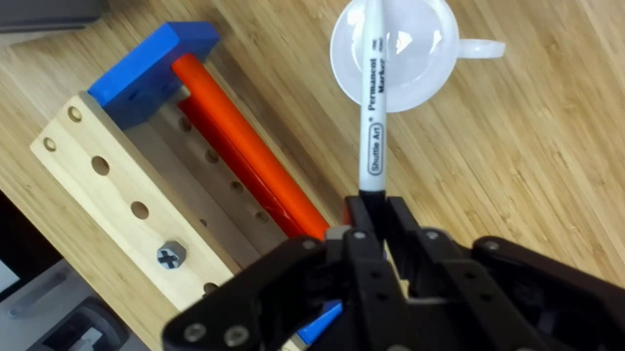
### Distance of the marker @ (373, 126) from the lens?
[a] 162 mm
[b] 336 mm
[a]

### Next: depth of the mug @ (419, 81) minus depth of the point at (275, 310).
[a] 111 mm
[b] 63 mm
[a]

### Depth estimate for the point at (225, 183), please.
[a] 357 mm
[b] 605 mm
[a]

